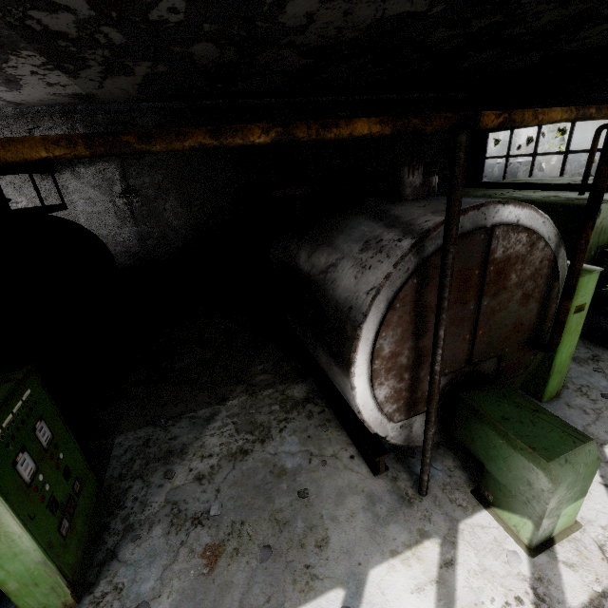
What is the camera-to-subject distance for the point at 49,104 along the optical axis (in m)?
10.2

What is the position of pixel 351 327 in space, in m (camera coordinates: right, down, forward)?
(0.56, 0.27, 3.54)

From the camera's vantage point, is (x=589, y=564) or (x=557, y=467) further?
(x=589, y=564)

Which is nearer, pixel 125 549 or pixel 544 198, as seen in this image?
pixel 125 549

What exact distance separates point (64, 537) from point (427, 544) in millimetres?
4206

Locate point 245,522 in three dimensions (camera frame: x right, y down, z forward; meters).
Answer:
(-0.79, 2.94, 4.10)

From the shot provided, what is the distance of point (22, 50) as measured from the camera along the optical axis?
6.13 meters

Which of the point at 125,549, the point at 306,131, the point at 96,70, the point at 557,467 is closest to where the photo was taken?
the point at 306,131

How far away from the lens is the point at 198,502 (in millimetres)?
4414

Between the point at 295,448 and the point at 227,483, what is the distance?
1169 millimetres

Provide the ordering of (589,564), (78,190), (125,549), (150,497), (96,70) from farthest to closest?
(78,190) > (96,70) > (150,497) > (125,549) > (589,564)

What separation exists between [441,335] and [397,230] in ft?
4.39

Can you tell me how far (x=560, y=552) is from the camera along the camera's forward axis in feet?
11.5

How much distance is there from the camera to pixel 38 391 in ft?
11.7

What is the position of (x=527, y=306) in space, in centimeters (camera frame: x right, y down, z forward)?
(312, 3, 425)

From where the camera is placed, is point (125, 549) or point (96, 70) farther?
point (96, 70)

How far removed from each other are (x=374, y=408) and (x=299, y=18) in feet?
23.9

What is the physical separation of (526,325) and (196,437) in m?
5.70

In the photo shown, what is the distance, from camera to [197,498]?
4469 millimetres

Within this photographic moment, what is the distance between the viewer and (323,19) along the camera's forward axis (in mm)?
6059

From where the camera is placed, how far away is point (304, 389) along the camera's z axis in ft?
21.1

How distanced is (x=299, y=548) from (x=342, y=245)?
393 cm

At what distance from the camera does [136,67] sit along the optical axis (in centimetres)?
764
